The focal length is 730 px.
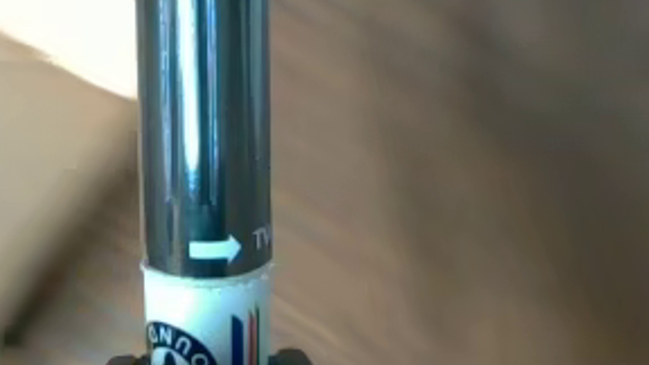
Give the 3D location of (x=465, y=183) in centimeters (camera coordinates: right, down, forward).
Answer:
(5.7, 0.0, 31.8)

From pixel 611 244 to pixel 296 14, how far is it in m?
0.16

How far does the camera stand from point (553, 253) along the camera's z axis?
321 mm

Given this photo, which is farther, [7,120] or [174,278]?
[7,120]

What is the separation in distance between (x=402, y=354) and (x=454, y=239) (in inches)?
2.02

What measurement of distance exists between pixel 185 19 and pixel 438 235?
248mm

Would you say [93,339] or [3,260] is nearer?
[3,260]

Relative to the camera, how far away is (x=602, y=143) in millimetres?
333

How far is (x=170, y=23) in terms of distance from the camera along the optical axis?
0.07 metres

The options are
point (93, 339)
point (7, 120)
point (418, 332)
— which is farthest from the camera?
point (418, 332)

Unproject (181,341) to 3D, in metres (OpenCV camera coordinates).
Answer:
(-0.016, 0.018, 0.082)

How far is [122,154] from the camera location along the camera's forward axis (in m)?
0.29

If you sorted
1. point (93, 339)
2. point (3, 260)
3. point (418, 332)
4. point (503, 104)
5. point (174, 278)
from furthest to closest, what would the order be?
point (503, 104)
point (418, 332)
point (93, 339)
point (3, 260)
point (174, 278)

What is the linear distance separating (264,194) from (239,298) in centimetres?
1.2

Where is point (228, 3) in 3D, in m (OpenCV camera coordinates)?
(-0.010, -0.019, 0.076)

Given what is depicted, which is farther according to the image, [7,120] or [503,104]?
[503,104]

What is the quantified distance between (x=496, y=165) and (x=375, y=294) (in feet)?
0.25

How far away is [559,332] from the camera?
12.48 inches

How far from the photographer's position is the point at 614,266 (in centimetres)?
32.6

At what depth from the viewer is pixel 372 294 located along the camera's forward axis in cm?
30.4

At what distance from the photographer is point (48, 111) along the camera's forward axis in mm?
264

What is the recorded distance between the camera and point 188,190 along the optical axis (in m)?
0.08

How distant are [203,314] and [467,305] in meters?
0.24
